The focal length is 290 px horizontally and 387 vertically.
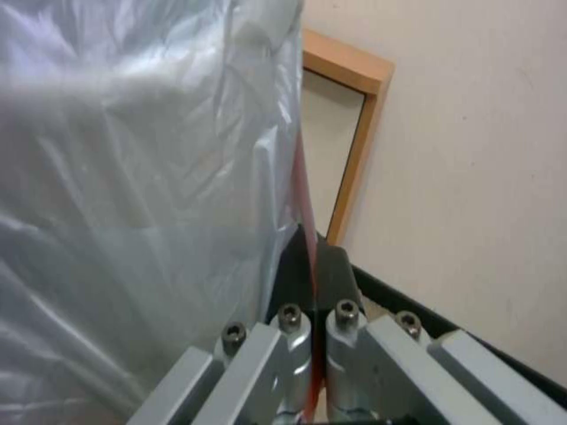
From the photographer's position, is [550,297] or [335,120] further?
[550,297]

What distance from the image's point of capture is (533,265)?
0.66 meters

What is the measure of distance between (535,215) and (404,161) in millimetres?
287

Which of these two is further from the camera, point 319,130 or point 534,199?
point 534,199

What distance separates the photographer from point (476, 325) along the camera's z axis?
0.75 meters

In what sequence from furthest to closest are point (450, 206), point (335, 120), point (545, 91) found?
point (450, 206) → point (545, 91) → point (335, 120)

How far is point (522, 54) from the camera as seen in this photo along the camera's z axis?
549mm

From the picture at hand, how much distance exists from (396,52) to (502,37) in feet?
0.63

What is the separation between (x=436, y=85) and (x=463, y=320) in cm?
47.2

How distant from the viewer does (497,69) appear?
568mm

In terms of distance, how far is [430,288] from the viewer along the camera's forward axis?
765 mm

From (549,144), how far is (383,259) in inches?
15.40

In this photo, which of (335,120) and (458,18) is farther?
(458,18)

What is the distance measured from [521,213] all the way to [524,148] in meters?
0.11

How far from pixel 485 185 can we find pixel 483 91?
15.6 cm

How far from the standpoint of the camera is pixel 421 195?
695 millimetres

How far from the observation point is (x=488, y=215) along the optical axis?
658 millimetres

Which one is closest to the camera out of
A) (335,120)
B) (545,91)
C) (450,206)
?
(335,120)

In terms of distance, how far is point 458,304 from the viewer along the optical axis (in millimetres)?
752

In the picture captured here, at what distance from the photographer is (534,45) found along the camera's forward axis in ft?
1.77

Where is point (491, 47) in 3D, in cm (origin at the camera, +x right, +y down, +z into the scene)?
(40.2, -24.1, 56.0)

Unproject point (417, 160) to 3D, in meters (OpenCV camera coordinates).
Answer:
(0.306, -0.089, 0.673)

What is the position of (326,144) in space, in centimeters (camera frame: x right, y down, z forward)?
(5.2, -6.4, 36.7)
